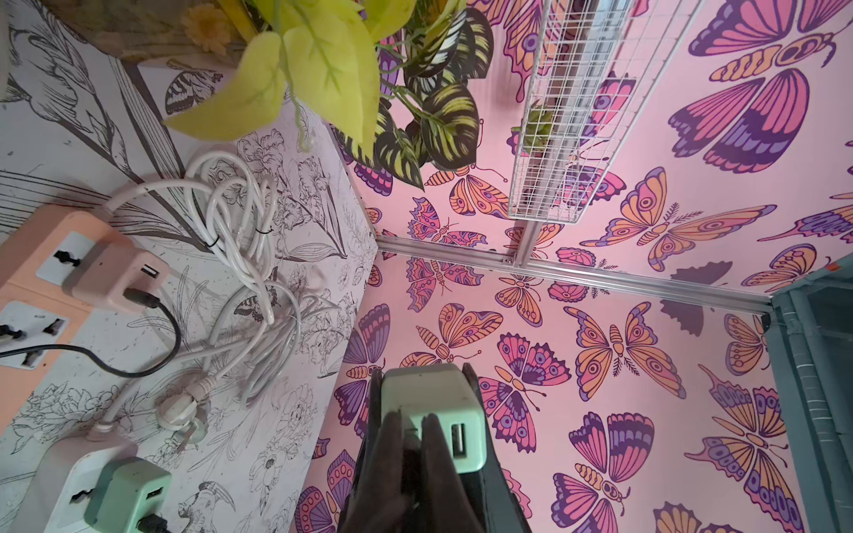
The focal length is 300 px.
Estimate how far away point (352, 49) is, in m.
0.128
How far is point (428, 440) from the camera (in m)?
0.080
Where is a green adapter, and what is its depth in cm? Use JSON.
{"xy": [129, 495], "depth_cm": 23.1}
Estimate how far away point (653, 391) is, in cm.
65.3
